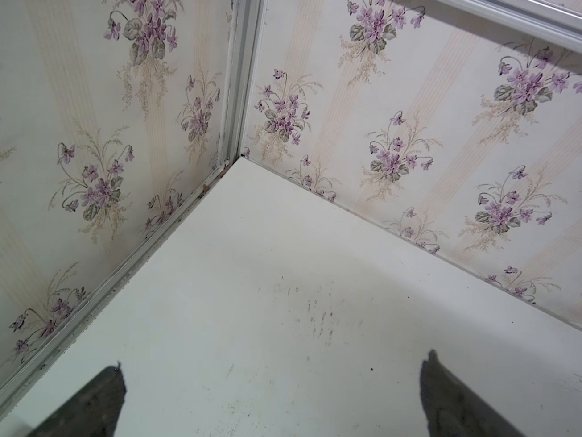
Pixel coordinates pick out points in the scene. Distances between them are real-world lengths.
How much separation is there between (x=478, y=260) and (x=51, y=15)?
0.736 m

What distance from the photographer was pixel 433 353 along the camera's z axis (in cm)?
48.6

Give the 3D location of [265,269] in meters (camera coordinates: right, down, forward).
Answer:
(-0.045, 0.078, 0.497)

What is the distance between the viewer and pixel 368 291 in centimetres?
52.6

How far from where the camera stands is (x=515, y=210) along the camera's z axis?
551 mm

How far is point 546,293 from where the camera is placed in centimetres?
61.9

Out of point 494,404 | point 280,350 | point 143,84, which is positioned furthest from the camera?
point 494,404

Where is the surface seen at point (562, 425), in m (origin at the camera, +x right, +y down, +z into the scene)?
(0.394, 0.281, 0.472)

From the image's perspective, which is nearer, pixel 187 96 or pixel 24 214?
pixel 24 214

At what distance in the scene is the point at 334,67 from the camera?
50.9 centimetres

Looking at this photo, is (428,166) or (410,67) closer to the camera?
(410,67)

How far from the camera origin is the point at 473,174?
0.540 meters

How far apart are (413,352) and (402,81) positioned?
398 millimetres

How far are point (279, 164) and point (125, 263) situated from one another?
357 mm

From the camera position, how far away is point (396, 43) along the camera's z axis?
46.0 centimetres

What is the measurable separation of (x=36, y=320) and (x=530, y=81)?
0.727 meters

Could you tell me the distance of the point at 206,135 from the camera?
0.561m

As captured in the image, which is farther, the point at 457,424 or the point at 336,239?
the point at 336,239

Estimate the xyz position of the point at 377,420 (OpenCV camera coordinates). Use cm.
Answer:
(11.0, 24.4, 40.3)

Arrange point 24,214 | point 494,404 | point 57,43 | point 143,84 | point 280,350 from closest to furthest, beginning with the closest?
1. point 57,43
2. point 24,214
3. point 143,84
4. point 280,350
5. point 494,404

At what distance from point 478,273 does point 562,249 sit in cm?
13.8

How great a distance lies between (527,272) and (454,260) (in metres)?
0.122

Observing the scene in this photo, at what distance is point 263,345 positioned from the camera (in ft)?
1.381
